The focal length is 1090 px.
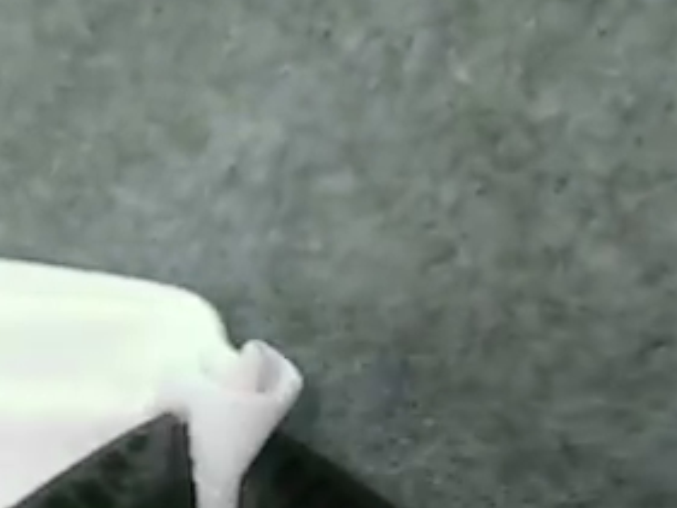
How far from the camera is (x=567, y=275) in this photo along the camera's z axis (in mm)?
115

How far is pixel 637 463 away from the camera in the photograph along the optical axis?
12.2 cm

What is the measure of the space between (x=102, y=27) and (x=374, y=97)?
2.7 centimetres

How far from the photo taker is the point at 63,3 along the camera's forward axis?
0.346 ft

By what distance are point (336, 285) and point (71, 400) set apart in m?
0.03

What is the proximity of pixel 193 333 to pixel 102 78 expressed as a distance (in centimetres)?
2.8

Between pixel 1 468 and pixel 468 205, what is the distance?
0.06 meters

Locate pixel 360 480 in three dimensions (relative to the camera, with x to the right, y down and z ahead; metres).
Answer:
(0.002, 0.025, 0.119)

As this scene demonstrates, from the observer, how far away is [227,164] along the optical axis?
111mm

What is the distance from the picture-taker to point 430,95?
0.11m

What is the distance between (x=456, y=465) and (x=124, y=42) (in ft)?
0.19

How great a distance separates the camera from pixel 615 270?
0.12 metres

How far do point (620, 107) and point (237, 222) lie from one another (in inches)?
1.55

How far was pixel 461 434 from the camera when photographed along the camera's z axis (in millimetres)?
121

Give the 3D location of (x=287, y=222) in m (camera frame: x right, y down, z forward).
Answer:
(-0.005, -0.003, 0.113)

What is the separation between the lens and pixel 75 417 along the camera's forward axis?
0.12 m

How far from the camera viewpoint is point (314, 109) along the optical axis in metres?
0.11

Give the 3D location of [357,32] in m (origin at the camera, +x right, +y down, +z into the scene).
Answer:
(0.002, -0.021, 0.107)
